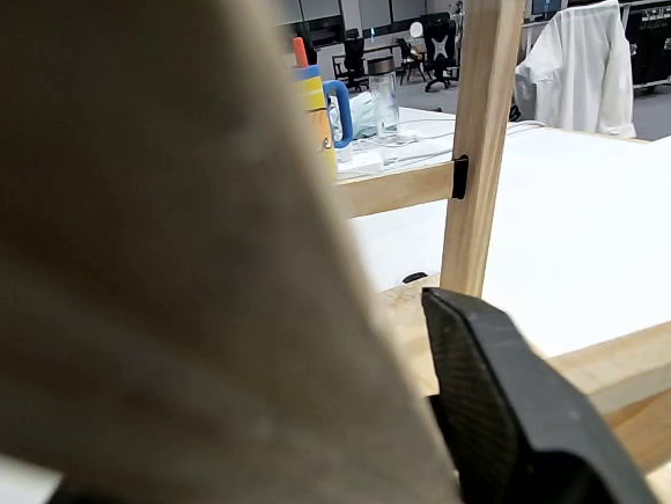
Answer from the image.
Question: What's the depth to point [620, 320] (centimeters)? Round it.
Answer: 28

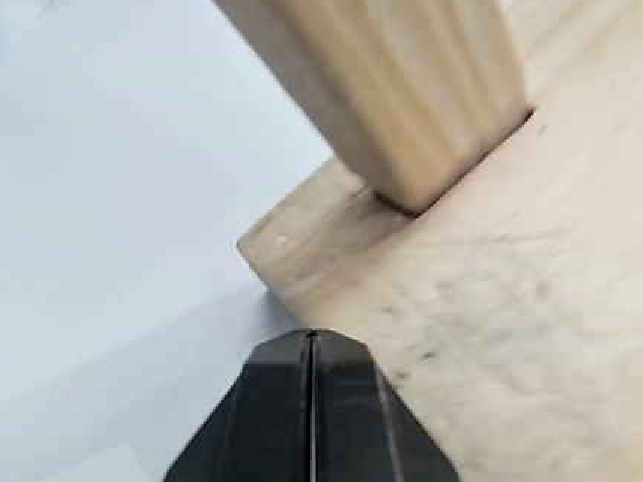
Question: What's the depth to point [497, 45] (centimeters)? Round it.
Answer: 10

